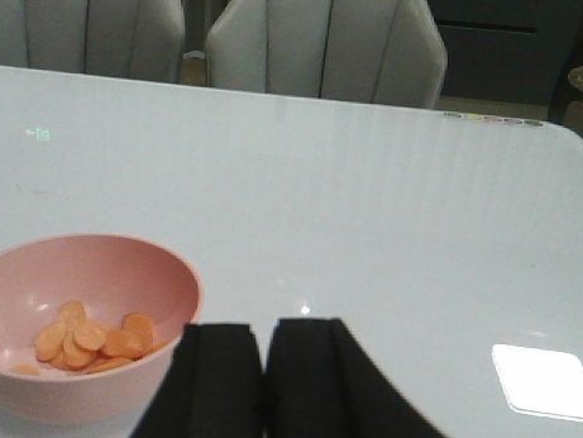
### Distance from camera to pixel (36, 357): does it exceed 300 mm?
yes

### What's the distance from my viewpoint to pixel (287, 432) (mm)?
around 83 mm

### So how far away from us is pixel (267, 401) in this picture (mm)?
around 92 mm

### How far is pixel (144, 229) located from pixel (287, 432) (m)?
around 0.454 m

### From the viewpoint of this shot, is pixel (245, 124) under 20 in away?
no

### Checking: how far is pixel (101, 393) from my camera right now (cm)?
around 28.7 cm

